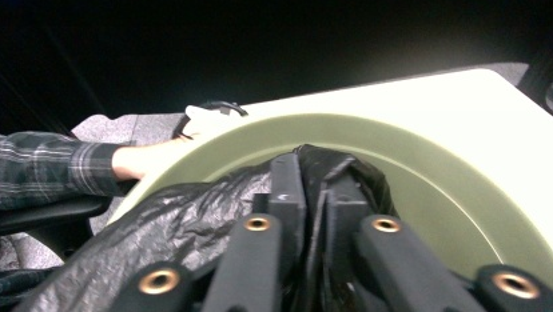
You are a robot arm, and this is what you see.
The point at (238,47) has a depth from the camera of 43.8 inches.
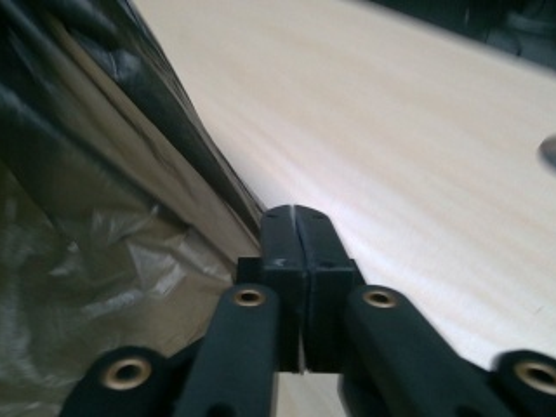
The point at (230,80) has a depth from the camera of 14.4 inches.
